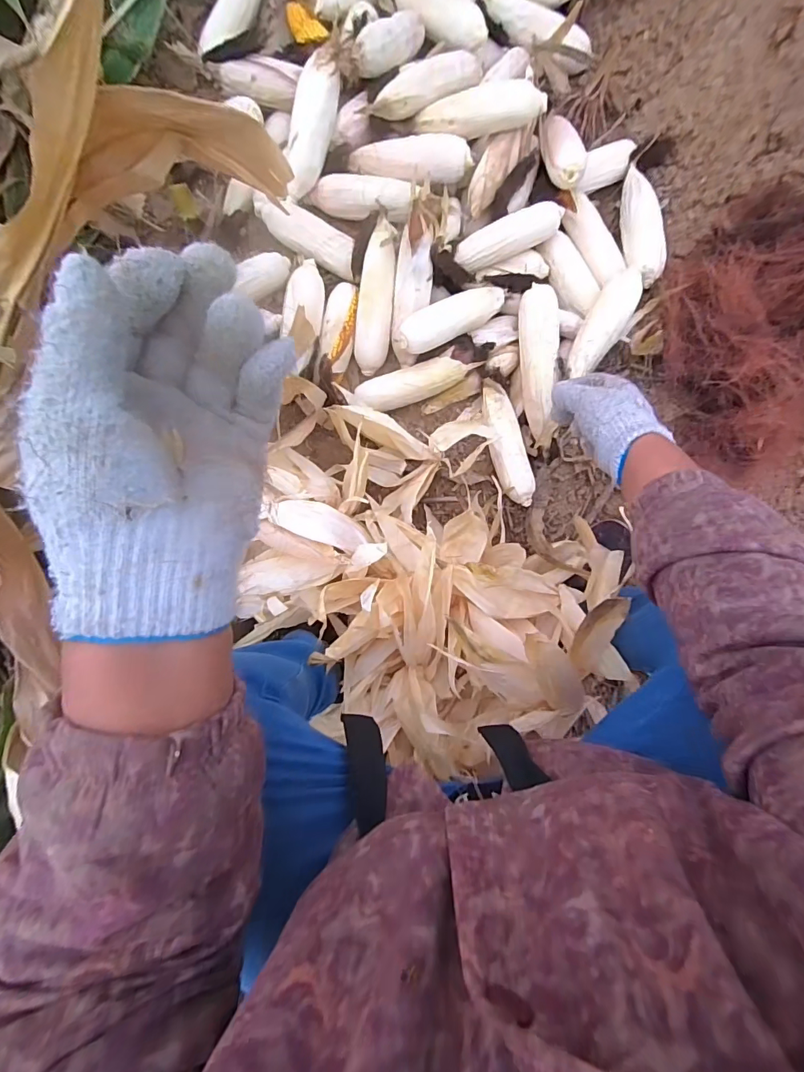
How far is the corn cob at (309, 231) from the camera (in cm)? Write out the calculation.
Opposite edges: (253, 204), (351, 261)
True span ≈ 18.3 cm
Span in the image = √((351 − 253)² + (261 − 204)²) = 113 px
Focal length ≈ 440 px
Distance from the camera = focal length × true span ÷ span in the image = 440 × 18.3 ÷ 113 = 71.3 cm
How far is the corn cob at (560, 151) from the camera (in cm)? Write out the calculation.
Opposite edges: (549, 112), (575, 188)
True span ≈ 12.8 cm
Span in the image = √((575 − 549)² + (188 − 112)²) = 80 px
Distance from the camera = focal length × true span ÷ span in the image = 440 × 12.8 ÷ 80 = 70.4 cm
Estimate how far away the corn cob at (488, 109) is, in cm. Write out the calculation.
Opposite edges: (414, 125), (546, 95)
True span ≈ 21.1 cm
Span in the image = √((546 − 414)² + (125 − 95)²) = 135 px
Distance from the camera = focal length × true span ÷ span in the image = 440 × 21.1 ÷ 135 = 68.8 cm
